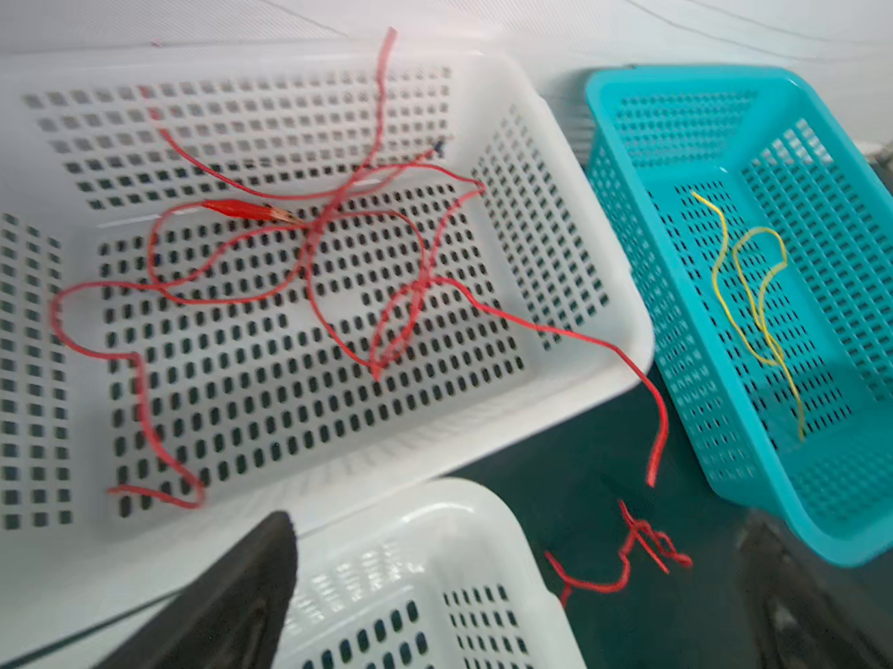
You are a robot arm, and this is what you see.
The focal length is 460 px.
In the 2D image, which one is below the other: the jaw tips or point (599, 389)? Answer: the jaw tips
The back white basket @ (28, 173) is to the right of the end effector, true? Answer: no
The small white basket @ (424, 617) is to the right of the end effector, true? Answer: no
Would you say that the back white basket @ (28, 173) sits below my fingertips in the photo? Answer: no
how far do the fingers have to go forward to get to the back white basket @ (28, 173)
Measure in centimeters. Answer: ~20.8cm
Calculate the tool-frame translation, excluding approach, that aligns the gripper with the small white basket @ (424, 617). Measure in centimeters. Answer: left by 4.9cm, down by 19.4cm
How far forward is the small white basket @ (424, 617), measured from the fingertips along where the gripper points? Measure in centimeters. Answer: ~9.4cm
